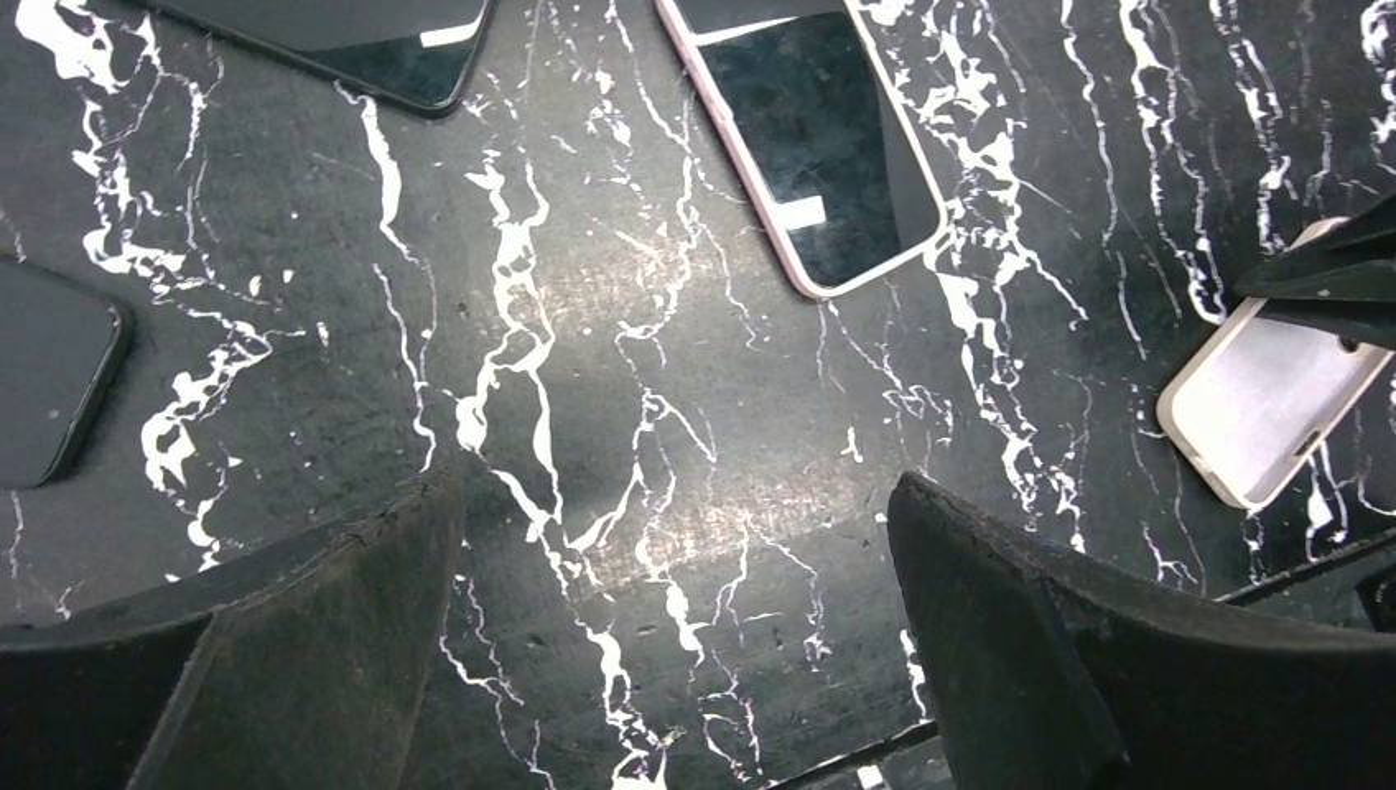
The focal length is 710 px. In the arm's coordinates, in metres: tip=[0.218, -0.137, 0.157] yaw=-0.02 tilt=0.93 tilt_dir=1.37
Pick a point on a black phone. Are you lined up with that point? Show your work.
Black phone: pixel (60, 325)
Going straight down, the gripper lands at: (595, 454)
Error right in the image ≈ -0.183 m
Error up in the image ≈ 0.045 m
Image right, in the arm's axes = (cos(yaw), sin(yaw)) = (cos(-0.02), sin(-0.02)) = (1.000, -0.020)
Image up, in the arm's axes = (-sin(yaw), cos(yaw)) = (0.020, 1.000)
Move = error right · image right + error up · image up = -0.183 · (1.000, -0.020) + 0.045 · (0.020, 1.000) = (-0.182, 0.049) m
Target = tip + move = (0.218, -0.137) + (-0.182, 0.049) = (0.036, -0.088) m
Length of the move = √((-0.182)² + 0.049²) = 0.188 m
Lined up (within 0.02 m)? 0.188 ≥ 0.02, so no
